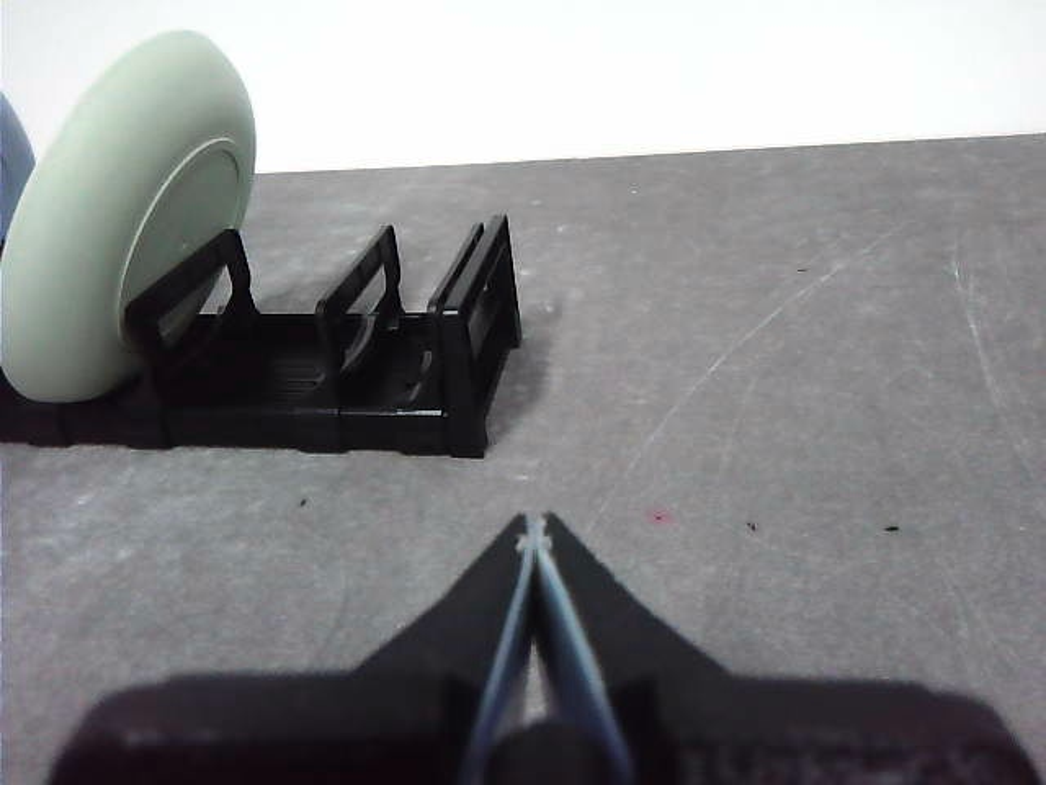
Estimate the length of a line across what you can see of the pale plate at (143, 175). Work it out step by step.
Real size ≈ 17.8 cm
Edge pixels: (8, 379), (230, 63)
Size in pixels = √((230 - 8)² + (379 - 63)²) = 386 px
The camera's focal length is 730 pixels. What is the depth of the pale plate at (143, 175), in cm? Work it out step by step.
Distance = focal length × real size / size in pixels = 730 × 17.8 / 386 = 33.7 cm
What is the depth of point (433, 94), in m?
0.750
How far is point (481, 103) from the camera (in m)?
0.749
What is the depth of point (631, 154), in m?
0.754
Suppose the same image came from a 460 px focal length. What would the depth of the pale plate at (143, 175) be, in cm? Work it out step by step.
Distance = focal length × real size / size in pixels = 460 × 17.8 / 386 = 21.2 cm
